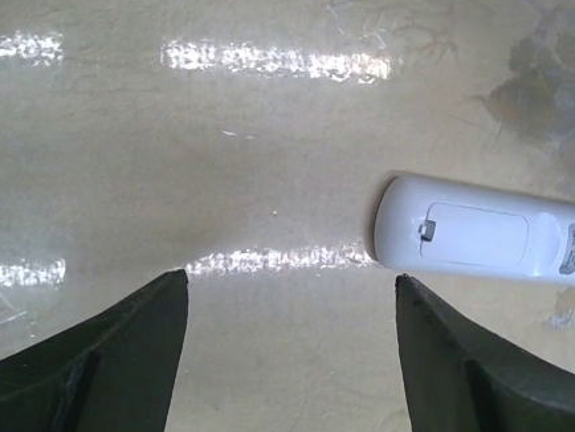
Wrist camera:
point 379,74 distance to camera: 24 centimeters
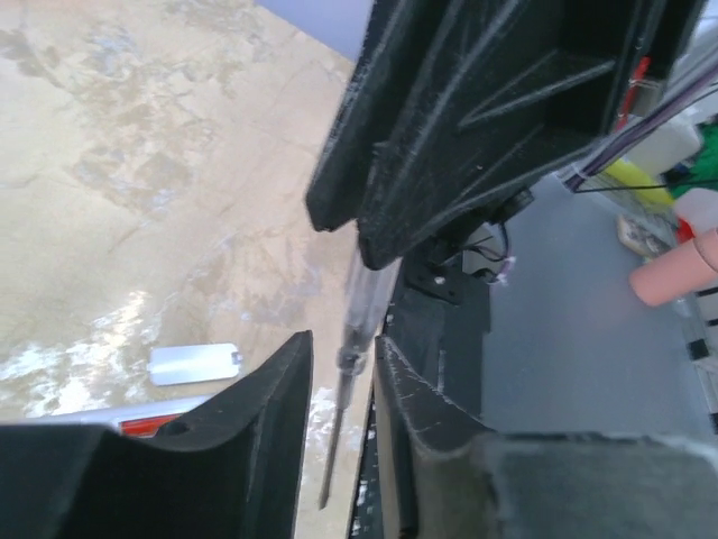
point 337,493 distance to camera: 32 centimeters
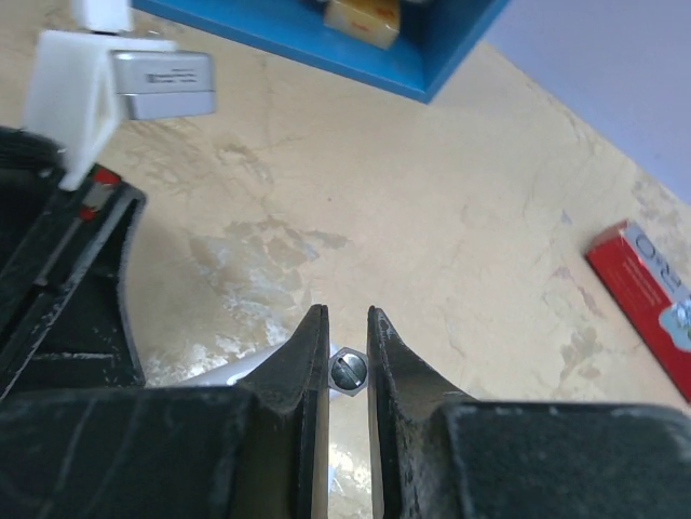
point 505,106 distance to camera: 49 centimeters
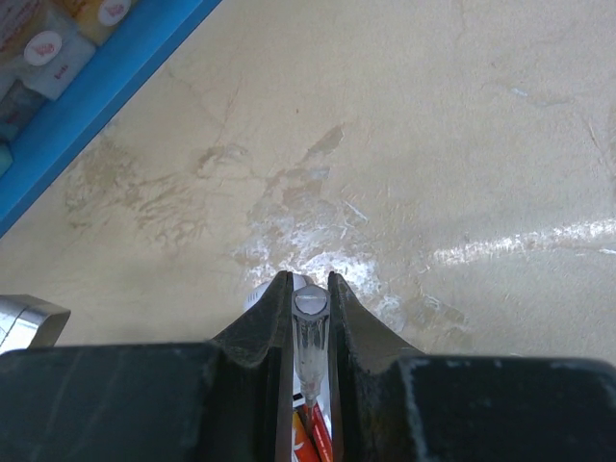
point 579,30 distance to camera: 20 centimeters
